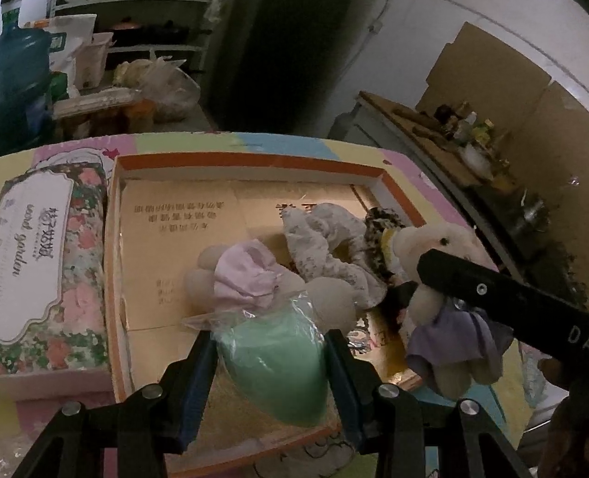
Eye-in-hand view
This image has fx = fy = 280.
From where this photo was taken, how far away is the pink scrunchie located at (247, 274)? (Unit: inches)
About 6.3 inches.
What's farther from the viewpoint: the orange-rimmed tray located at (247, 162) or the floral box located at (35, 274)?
The orange-rimmed tray.
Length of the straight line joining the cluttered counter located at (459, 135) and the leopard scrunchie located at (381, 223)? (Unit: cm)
It comes to 121.7 centimeters.
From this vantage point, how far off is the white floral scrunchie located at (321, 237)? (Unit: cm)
It's 20.6 centimeters away.
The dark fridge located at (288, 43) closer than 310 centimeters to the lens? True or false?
True.
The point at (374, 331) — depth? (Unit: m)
That's 0.207 meters.
